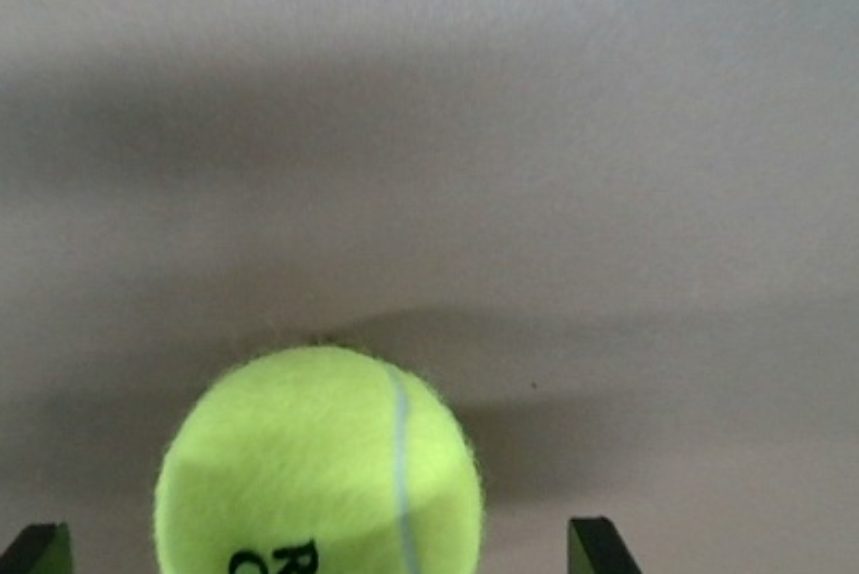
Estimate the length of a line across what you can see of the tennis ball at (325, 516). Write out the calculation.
True size ~ 6.7 cm
Edges: (155, 516), (482, 516)
Size in the image = 482 - 155 = 327 px
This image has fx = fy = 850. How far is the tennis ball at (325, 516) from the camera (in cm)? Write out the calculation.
Depth = focal length * true size / size in the image = 850 * 6.7 / 327 = 17.4 cm
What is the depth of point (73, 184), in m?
0.19
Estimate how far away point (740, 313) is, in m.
0.20
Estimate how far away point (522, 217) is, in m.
0.20
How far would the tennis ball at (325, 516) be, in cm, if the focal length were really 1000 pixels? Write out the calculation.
Depth = focal length * true size / size in the image = 1000 * 6.7 / 327 = 20.5 cm
